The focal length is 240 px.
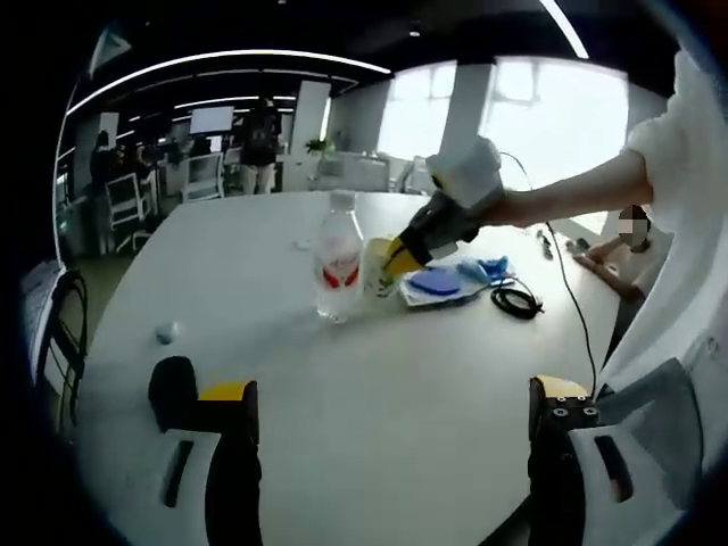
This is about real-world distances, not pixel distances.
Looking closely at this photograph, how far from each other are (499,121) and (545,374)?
294.3 centimetres

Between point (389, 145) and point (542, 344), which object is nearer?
point (542, 344)

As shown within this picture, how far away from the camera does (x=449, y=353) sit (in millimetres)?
314

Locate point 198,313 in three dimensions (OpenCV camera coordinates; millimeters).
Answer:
(-282, 50, 279)

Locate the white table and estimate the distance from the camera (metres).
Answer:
(387, 364), 0.282 metres

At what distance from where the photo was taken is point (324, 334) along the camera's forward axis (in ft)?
1.004

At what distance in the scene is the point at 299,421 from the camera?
19.6cm

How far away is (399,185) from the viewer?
2.586 meters

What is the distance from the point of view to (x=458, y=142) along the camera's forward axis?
104.75 inches

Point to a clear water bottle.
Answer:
(338, 256)

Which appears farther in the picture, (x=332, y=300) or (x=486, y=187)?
(x=332, y=300)

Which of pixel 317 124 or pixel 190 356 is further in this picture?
pixel 317 124

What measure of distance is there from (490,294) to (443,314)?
151mm

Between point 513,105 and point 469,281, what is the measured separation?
277.7 centimetres

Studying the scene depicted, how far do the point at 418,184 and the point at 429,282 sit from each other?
6.514 feet

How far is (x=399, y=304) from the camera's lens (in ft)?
1.296

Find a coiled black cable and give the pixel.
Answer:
(518, 299)

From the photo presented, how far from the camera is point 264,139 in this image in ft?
6.591

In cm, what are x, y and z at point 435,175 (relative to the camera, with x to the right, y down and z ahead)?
(5.3, -11.3, 24.2)

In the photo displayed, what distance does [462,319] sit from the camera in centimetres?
38.7
